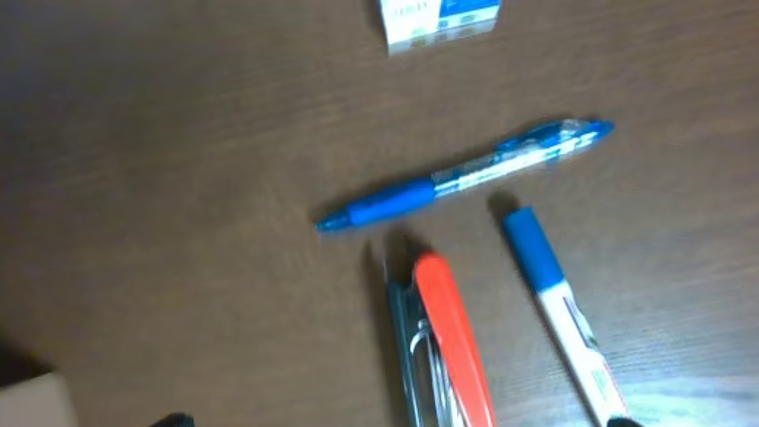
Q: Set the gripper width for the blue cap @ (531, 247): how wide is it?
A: Approx. 0.6 inches.
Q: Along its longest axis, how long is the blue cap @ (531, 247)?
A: Approx. 1.5 inches.
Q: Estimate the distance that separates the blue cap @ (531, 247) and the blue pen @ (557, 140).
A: Approx. 2.0 inches.
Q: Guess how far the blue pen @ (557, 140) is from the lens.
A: Approx. 8.6 inches.
